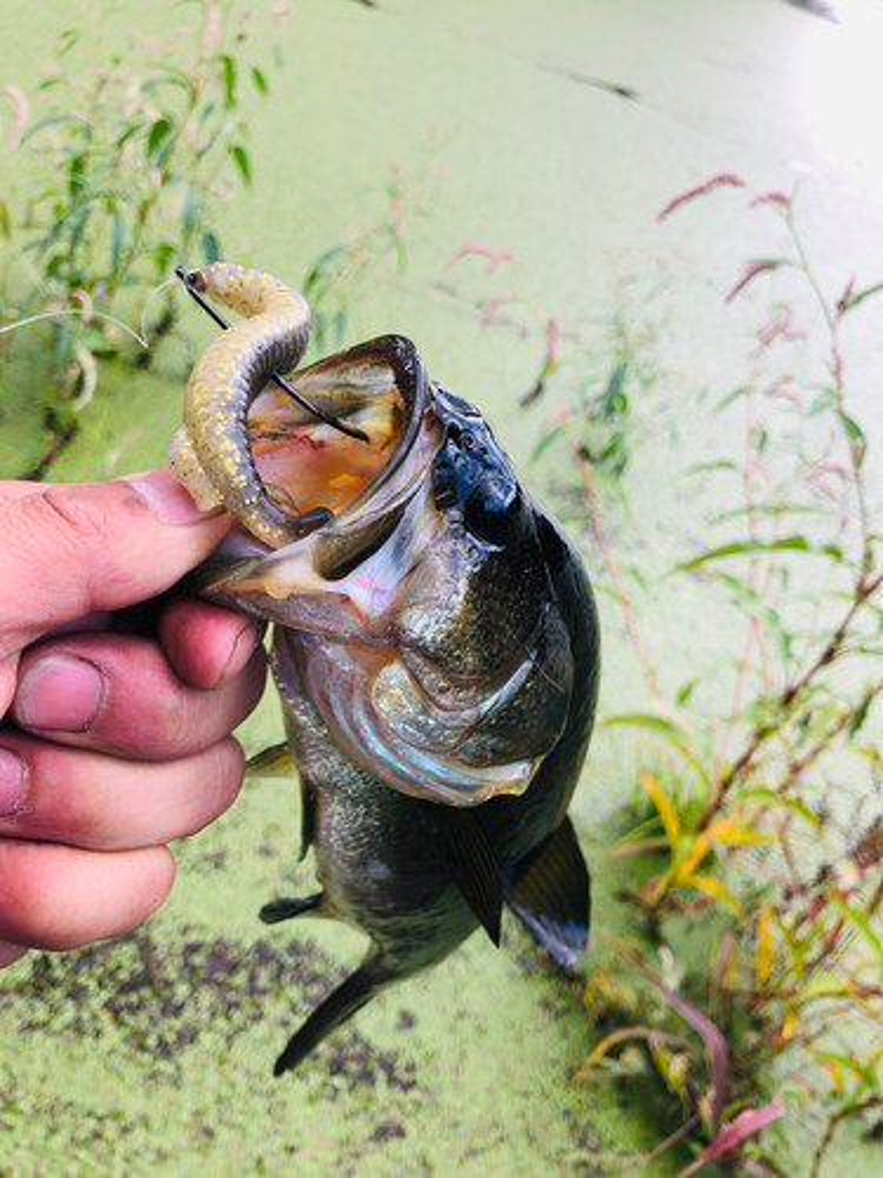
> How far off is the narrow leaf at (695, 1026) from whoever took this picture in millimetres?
430 millimeters
